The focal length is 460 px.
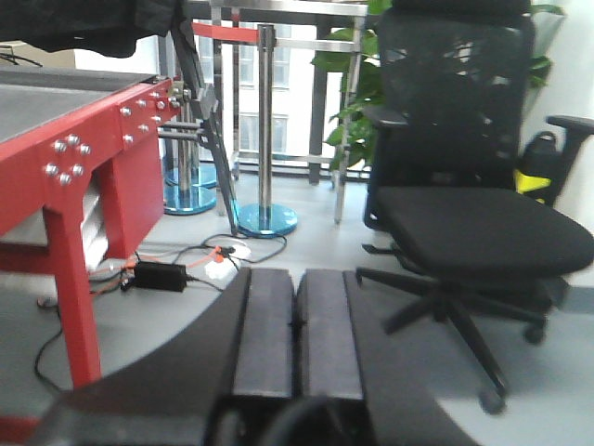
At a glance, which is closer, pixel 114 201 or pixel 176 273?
pixel 114 201

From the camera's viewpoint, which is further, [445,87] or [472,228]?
[445,87]

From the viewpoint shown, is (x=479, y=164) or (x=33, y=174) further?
(x=479, y=164)

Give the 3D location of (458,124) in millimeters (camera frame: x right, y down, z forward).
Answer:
(571, -256, 1544)

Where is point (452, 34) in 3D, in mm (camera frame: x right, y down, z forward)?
(528, -533, 1490)

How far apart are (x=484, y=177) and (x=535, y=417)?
0.743 meters

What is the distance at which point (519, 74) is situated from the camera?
4.945ft

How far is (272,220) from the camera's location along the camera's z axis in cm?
213.7

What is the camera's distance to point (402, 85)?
1503mm

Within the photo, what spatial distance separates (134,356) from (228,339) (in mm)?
1391

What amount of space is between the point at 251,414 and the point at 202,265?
1780 mm

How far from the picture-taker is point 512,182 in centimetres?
156.6

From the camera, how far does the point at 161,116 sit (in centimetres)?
93.6

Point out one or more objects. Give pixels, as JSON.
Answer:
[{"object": "green plant", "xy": [357, 103]}]

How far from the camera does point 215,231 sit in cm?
208.2

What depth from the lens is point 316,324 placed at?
0.301ft

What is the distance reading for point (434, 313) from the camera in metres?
1.506

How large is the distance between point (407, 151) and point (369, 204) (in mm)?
244
